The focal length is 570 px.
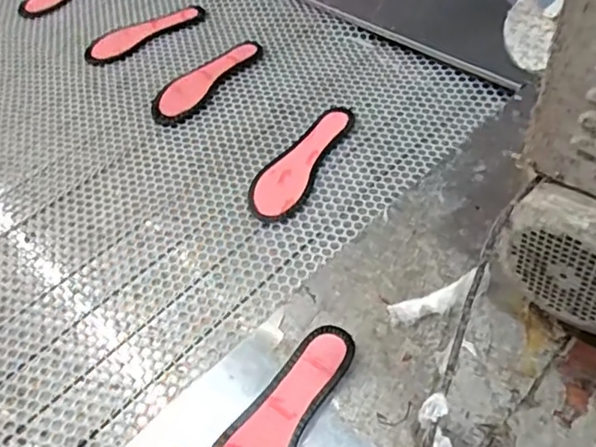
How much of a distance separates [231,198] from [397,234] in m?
0.245

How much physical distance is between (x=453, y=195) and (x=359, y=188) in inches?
5.29

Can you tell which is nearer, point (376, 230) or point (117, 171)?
point (376, 230)

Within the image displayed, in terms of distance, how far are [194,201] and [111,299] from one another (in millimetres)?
172

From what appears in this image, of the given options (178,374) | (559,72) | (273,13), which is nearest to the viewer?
(559,72)

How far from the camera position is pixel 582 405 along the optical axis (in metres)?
0.519

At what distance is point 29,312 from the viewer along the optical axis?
0.721 metres

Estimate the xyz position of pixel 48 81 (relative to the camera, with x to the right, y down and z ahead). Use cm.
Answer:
(-43.0, -24.4, 99.7)

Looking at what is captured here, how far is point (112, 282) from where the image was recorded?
739 millimetres

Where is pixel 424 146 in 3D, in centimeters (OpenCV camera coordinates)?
(18.7, -11.3, 83.2)

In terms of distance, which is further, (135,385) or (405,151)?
(405,151)

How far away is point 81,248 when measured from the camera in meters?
0.775

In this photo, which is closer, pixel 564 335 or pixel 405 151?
pixel 564 335

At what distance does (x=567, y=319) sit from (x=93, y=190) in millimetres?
642

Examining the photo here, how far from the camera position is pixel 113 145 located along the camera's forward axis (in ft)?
2.927

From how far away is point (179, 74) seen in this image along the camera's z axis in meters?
0.973

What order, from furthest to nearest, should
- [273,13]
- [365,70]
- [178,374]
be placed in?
1. [273,13]
2. [365,70]
3. [178,374]

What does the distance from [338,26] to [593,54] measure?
67.3 centimetres

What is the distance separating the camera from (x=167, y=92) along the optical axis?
945 millimetres

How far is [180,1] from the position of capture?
1.131m

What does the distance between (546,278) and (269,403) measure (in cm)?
29.2

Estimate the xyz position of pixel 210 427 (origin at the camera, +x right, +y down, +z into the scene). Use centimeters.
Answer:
(-8.5, 19.8, 55.9)

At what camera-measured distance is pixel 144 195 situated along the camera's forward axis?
2.678ft
